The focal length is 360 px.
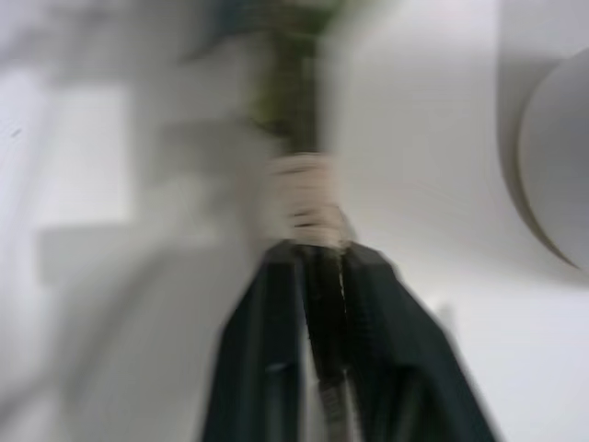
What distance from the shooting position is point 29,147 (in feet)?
0.399

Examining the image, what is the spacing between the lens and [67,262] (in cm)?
12.0

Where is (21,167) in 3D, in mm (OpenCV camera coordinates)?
(-92, -19, 121)

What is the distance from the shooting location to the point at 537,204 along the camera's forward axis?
0.432 ft

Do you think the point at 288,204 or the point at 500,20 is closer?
the point at 288,204

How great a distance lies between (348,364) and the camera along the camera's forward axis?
85 millimetres

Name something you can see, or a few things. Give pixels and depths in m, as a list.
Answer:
- twine wrap [304,200]: 0.091 m

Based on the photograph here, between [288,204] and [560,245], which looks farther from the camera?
[560,245]

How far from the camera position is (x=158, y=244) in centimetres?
12.2

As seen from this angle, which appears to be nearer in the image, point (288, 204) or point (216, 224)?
point (288, 204)

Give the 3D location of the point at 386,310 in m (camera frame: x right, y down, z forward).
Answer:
(0.017, 0.017, 0.069)

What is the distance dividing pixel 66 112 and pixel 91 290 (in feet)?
0.202

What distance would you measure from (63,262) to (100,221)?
18 millimetres

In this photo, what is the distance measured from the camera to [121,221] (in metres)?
0.122

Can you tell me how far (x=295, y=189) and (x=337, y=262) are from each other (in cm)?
2.1

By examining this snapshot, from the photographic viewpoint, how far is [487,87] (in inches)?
5.45

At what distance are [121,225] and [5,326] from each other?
1.92 inches

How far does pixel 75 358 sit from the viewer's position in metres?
0.117
